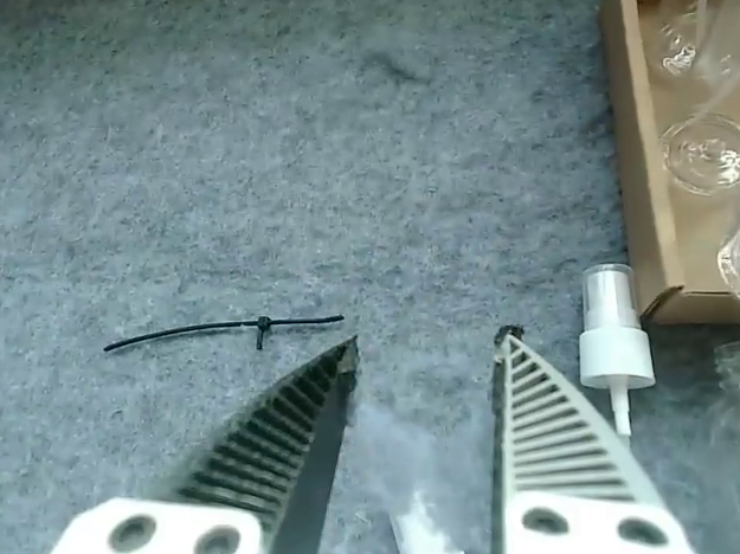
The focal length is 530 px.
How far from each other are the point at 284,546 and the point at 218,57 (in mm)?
271

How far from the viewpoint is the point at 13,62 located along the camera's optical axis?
0.327 metres

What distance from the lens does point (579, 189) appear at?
220 mm

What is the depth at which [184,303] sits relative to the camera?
0.242 meters

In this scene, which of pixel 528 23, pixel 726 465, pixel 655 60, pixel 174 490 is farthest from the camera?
pixel 528 23

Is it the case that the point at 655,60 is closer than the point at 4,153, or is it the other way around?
the point at 655,60

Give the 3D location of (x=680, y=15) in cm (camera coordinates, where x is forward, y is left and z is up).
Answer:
(23.2, -13.5, 11.4)

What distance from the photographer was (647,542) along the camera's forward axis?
7.3 cm

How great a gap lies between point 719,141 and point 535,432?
0.177 m

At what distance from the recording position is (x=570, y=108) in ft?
0.765

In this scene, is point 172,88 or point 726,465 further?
point 172,88

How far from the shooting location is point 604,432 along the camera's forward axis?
9.5cm

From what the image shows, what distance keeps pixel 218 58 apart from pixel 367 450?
0.718ft

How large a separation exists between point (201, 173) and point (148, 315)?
0.243 ft

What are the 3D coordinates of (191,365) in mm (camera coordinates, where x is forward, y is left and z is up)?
(231, 77, -38)

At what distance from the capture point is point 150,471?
8.61 inches

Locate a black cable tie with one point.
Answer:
[264, 324]

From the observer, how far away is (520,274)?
0.698 ft
